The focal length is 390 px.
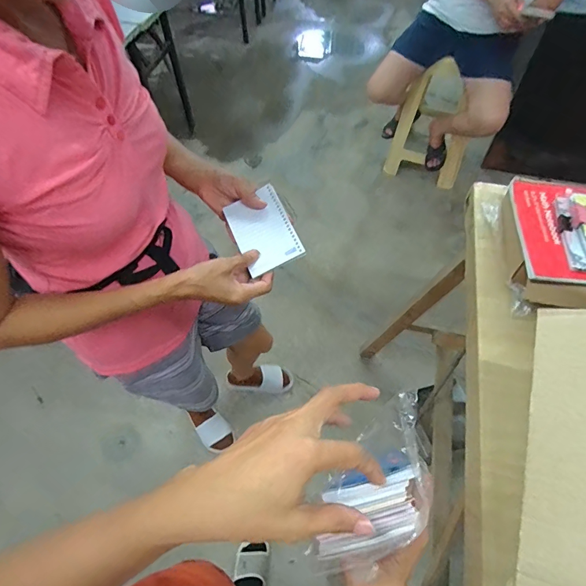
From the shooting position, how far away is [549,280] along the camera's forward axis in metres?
0.632

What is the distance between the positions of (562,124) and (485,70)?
624mm

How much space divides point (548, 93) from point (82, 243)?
241.6cm

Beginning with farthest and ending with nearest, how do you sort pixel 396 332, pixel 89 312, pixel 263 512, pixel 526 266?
pixel 396 332, pixel 526 266, pixel 89 312, pixel 263 512

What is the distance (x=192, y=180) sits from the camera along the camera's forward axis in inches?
24.26

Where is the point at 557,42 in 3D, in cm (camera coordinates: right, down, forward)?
(126.6, -120.0, 187.2)

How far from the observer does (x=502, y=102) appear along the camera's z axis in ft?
5.169

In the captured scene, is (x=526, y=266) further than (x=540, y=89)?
No

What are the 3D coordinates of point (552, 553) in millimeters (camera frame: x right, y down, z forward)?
(201, 202, 303)

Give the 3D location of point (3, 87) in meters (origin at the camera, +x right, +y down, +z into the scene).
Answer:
(-0.256, -0.182, 0.345)

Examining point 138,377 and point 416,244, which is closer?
point 138,377

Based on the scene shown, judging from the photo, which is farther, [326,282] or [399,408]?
[326,282]

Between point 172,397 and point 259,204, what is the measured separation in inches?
19.36

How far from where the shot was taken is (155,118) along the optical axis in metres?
0.542

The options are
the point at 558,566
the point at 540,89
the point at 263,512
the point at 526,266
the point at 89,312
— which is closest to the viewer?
the point at 263,512

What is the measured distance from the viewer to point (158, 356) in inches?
27.67

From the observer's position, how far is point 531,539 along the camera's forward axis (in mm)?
315

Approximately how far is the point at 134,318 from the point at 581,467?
583 millimetres

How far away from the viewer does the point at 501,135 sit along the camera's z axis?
227.5 cm

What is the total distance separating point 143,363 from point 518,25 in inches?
70.11

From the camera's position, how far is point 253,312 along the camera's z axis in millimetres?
969

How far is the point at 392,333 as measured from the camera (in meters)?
1.367

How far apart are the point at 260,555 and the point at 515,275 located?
1.169m
